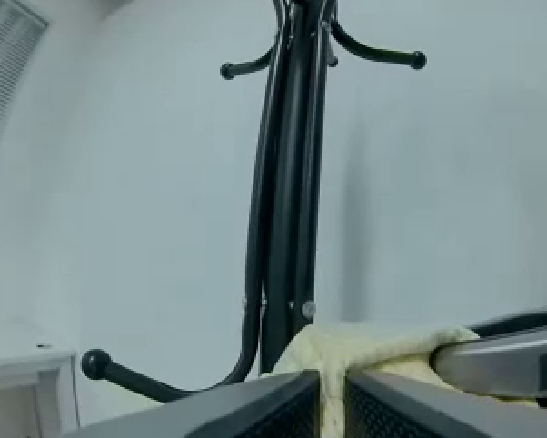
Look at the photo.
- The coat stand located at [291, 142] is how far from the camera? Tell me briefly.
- About 216 mm.
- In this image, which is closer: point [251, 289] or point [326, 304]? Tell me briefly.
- point [251, 289]
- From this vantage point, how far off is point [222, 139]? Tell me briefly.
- Close to 826 mm.
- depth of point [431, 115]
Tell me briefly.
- 574 mm from the camera.
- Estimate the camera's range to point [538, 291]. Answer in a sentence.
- The camera is 393 mm from point [538, 291].
